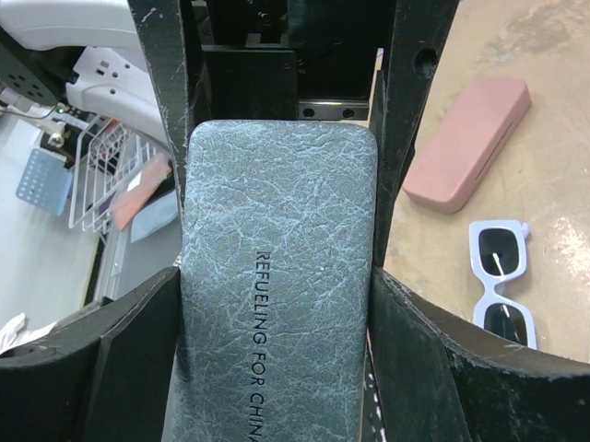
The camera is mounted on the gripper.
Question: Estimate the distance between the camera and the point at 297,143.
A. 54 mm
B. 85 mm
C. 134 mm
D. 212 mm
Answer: C

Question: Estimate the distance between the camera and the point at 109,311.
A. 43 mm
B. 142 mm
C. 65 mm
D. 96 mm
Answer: D

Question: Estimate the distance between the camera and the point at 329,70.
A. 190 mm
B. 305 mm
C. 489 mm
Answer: A

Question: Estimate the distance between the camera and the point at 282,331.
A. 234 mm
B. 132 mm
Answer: B

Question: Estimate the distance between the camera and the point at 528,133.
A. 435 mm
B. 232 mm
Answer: A

